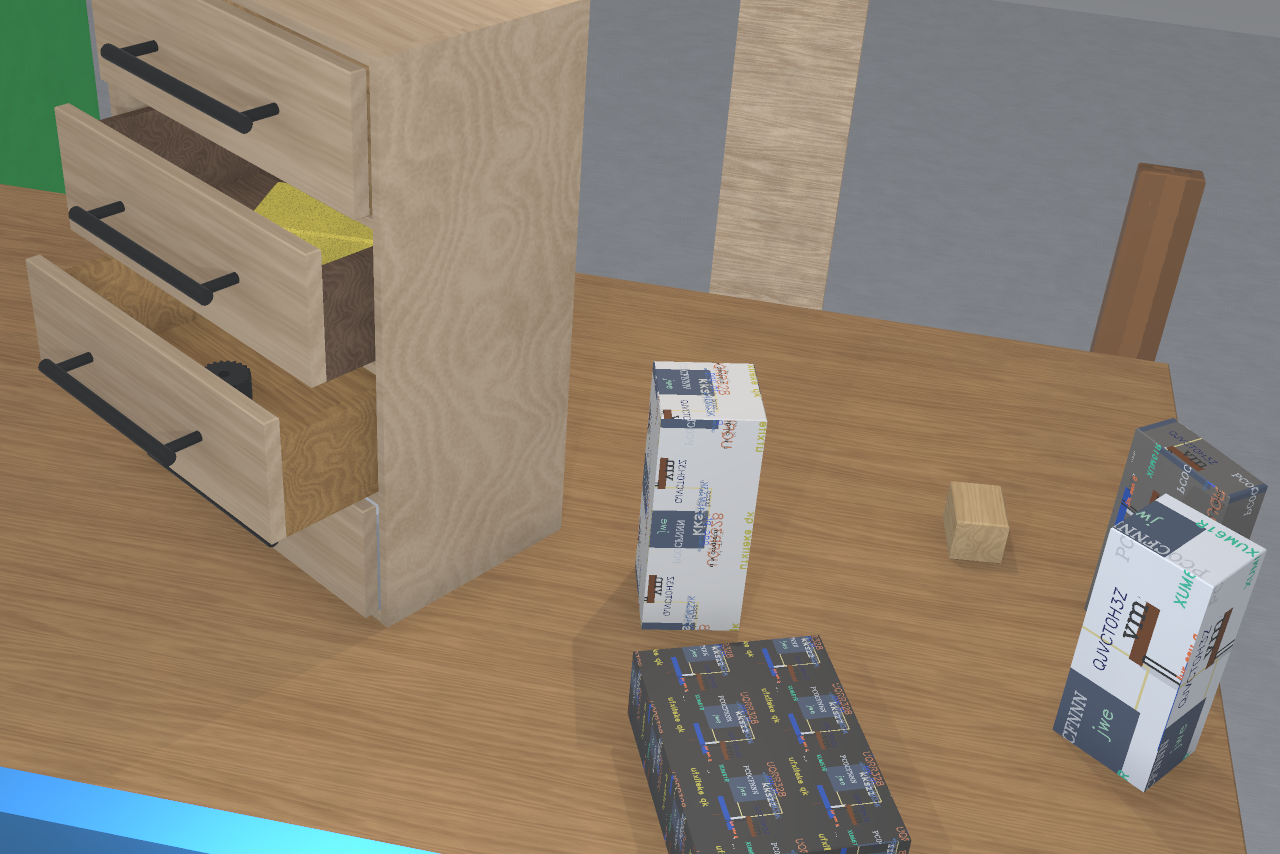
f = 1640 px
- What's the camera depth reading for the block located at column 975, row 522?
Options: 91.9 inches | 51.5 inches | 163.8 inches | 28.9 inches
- 51.5 inches
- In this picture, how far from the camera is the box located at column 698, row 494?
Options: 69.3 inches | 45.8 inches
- 45.8 inches
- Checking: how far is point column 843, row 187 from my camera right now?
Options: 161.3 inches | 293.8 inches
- 161.3 inches
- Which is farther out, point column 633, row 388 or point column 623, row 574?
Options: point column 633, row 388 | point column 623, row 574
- point column 633, row 388
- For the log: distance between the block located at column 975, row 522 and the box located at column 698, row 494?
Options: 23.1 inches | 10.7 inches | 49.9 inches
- 10.7 inches
